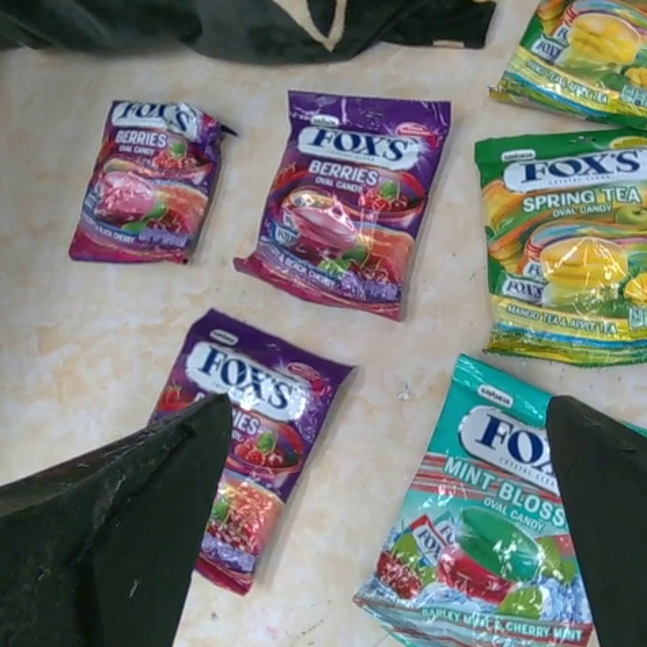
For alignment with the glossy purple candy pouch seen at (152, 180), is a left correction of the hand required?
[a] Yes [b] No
[a] Yes
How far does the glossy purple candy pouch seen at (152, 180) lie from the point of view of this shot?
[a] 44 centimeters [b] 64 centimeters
[a] 44 centimeters
